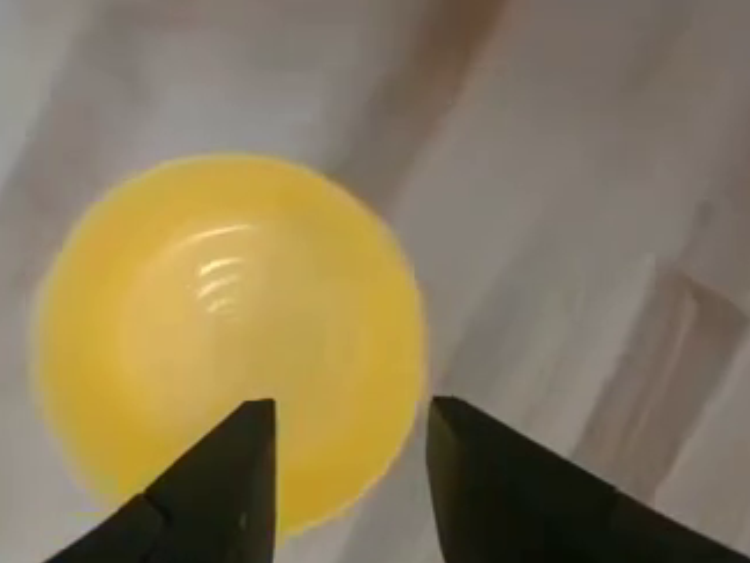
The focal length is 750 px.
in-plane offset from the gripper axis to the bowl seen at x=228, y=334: 0.032 meters to the left; 0.042 meters down.
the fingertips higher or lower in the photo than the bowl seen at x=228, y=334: Lower.
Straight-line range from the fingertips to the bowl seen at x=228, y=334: 0.153 meters.
